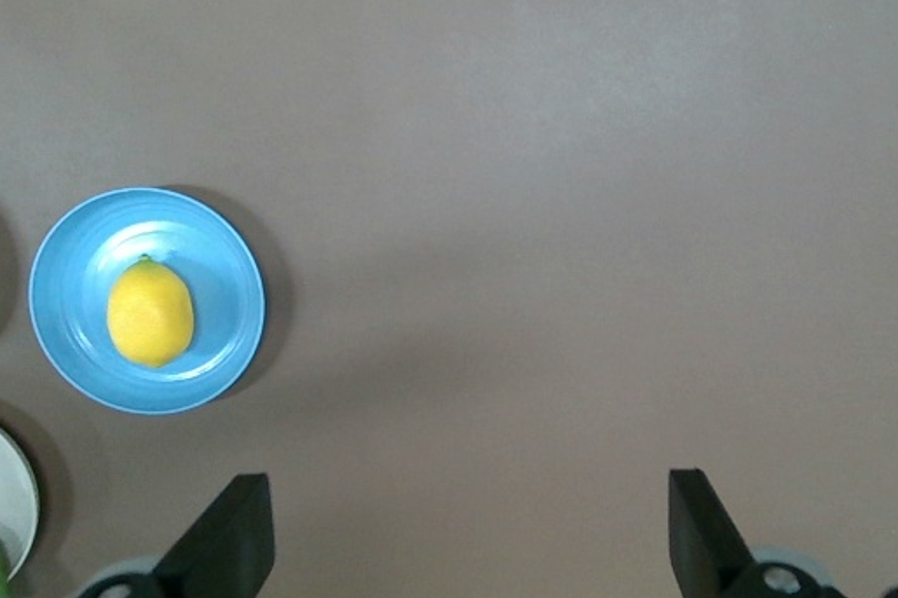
Prompt: Estimate the lemon at column 150, row 314's real width, not how big it looks in the image. (Unit: mm) A rough figure will do.
Response: 68

Prompt: Please work out how wide the blue plate at column 100, row 239 is. (Unit: mm) A rough figure will do.
Response: 195

Prompt: What distance separates the blue plate at column 100, row 239 from the camera in mm? A rough figure will do.
Response: 575

Prompt: Depth to the lemon at column 150, row 314, please. (Unit: mm) A rough figure will do.
Response: 532

Prompt: In three-dimensional space, how far apart are the lemon at column 150, row 314 and the blue plate at column 100, row 239 in mm? A rough figure will do.
Response: 100

